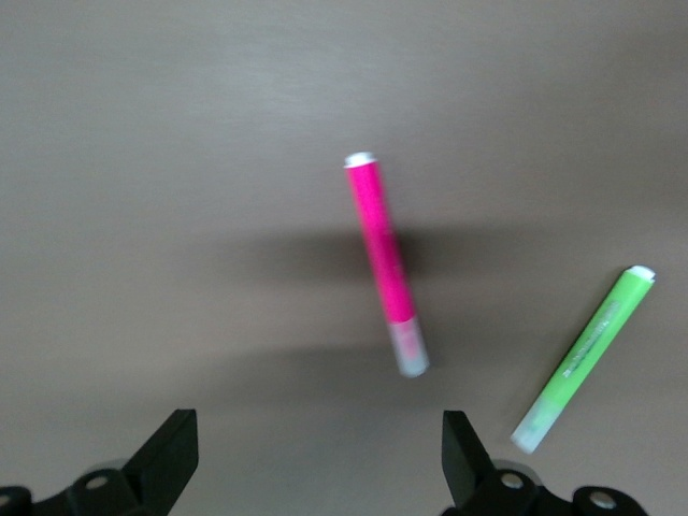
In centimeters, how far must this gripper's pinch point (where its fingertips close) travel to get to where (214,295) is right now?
11.1

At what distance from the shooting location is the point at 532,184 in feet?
0.752

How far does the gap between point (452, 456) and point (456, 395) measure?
0.135m

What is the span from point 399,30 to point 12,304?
263mm

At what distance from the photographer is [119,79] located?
0.209m

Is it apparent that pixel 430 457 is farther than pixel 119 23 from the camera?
Yes

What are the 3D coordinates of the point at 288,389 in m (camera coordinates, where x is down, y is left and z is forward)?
(0.079, 0.036, 0.258)

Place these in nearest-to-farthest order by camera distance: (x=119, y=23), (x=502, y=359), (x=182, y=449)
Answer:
(x=182, y=449) → (x=119, y=23) → (x=502, y=359)

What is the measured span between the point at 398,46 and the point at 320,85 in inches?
1.70

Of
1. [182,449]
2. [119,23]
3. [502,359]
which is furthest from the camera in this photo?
[502,359]

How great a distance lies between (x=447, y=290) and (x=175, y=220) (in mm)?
159

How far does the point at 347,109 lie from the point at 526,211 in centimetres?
11.4

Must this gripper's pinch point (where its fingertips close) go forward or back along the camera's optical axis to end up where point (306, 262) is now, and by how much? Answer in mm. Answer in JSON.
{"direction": "forward", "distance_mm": 73}

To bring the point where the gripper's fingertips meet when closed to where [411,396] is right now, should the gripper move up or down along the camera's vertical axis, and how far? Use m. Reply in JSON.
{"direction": "down", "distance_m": 0.022}

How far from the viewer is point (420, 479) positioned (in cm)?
27.8

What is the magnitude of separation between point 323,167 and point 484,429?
0.638 ft

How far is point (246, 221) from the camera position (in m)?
0.231

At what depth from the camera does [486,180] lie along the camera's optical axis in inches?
8.94

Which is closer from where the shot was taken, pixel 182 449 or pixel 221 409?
pixel 182 449

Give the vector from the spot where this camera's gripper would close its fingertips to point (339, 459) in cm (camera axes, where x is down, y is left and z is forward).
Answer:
(6.7, -0.5, 10.8)

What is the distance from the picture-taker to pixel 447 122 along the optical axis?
0.218 m

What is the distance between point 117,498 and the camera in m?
0.097

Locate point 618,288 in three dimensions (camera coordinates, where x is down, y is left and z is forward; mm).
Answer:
(15, -157, 240)

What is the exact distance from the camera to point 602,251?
0.240 m

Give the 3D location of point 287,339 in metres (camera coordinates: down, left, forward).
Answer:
(0.046, 0.036, 0.250)

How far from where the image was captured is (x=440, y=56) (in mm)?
209

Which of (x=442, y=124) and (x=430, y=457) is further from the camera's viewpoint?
(x=430, y=457)
